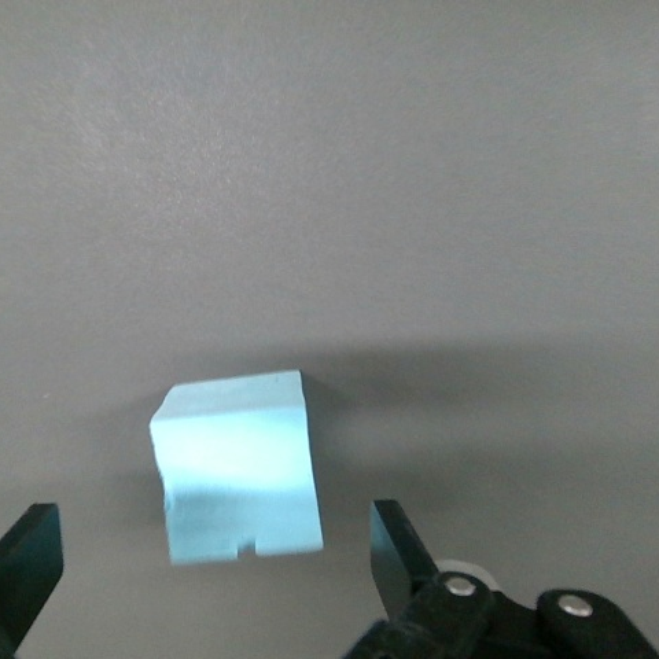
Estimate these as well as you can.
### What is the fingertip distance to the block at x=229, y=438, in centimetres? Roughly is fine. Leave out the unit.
4

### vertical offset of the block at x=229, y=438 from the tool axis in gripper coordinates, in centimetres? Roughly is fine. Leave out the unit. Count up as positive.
2

